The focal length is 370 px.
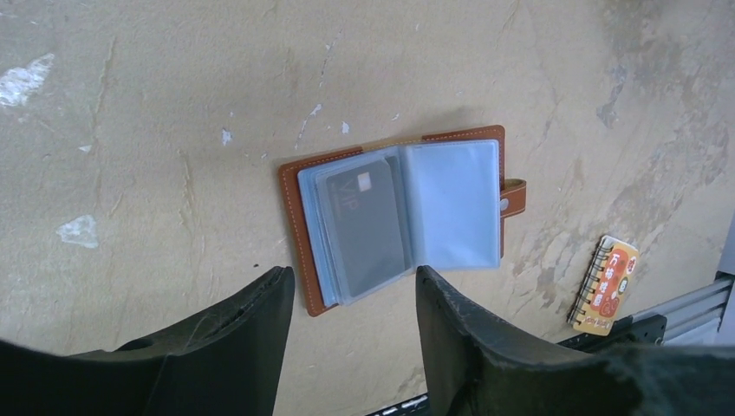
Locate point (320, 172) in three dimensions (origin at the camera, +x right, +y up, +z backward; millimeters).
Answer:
(-31, 23, -220)

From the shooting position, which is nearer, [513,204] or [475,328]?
[475,328]

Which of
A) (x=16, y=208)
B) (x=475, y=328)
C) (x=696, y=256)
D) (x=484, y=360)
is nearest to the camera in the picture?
(x=484, y=360)

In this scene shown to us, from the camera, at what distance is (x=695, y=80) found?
0.408 metres

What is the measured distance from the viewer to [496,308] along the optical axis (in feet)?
1.134

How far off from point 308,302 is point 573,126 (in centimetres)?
27.5

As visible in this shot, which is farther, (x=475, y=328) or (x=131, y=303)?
(x=131, y=303)

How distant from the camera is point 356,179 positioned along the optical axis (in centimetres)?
23.3

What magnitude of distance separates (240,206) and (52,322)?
108mm

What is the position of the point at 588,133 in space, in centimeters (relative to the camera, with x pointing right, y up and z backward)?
(20.1, 7.3, -34.5)

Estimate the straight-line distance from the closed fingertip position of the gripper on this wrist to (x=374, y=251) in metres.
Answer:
0.103

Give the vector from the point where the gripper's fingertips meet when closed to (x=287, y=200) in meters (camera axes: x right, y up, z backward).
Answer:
(-0.043, 0.031, -0.072)

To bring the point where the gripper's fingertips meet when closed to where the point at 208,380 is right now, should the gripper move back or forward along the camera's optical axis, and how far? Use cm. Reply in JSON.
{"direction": "back", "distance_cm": 7.8}

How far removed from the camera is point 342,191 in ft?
0.753

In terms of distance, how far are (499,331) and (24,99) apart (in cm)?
21.1

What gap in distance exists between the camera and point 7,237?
170mm

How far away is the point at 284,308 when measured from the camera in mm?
132

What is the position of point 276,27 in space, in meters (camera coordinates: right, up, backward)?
(-0.052, 0.100, -0.201)

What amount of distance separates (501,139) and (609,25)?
0.176 metres

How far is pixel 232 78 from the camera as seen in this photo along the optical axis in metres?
0.197

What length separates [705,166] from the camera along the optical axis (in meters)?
0.467

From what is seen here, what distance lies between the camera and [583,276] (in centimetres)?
40.1

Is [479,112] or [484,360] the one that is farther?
[479,112]

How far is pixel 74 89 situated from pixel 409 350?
277mm

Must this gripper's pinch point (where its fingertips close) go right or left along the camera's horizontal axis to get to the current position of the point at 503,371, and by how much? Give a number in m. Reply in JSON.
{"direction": "right", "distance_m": 0.027}

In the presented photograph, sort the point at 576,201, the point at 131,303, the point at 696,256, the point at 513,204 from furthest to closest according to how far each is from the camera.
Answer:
the point at 696,256, the point at 576,201, the point at 513,204, the point at 131,303

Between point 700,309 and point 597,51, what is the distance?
48.8 cm
